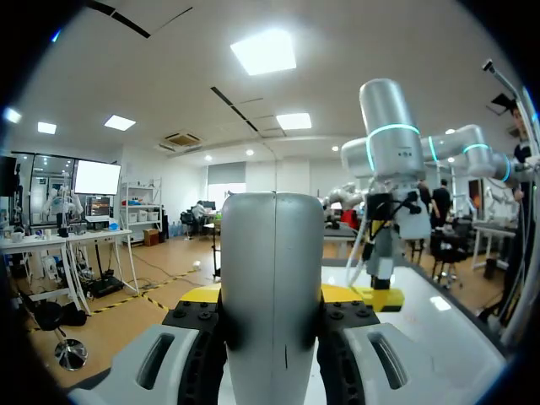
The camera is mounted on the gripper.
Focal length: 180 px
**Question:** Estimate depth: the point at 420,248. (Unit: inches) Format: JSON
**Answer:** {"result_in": 77}

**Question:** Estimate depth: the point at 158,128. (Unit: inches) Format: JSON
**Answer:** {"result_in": 113}

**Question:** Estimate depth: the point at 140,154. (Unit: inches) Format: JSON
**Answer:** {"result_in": 144}

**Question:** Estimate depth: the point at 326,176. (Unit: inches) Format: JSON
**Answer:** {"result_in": 191}

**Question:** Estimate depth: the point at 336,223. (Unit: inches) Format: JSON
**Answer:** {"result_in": 76}

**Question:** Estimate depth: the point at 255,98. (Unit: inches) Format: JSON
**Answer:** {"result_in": 92}

